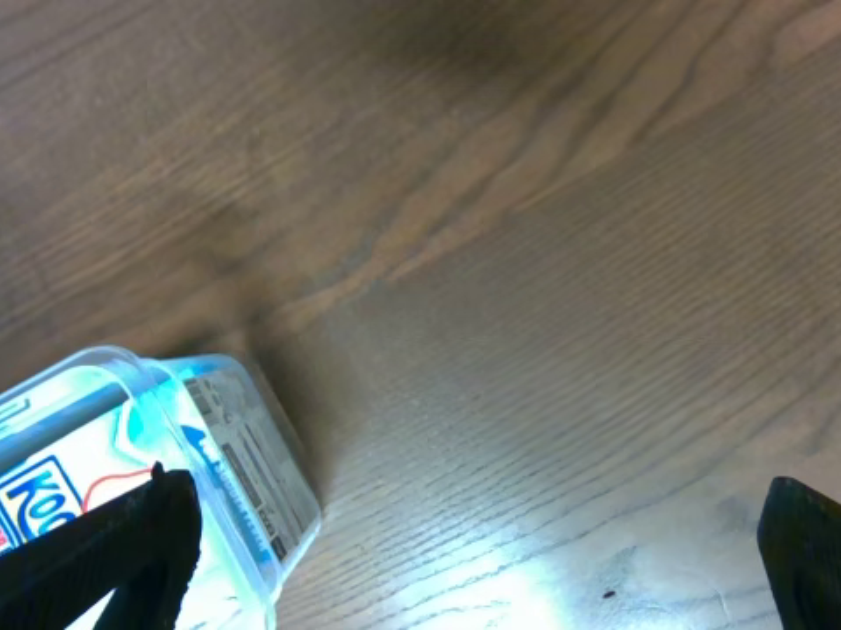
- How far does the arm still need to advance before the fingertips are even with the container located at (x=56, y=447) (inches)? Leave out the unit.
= 6.0
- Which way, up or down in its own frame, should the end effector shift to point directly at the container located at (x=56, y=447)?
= down
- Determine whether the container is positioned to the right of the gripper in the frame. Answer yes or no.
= no
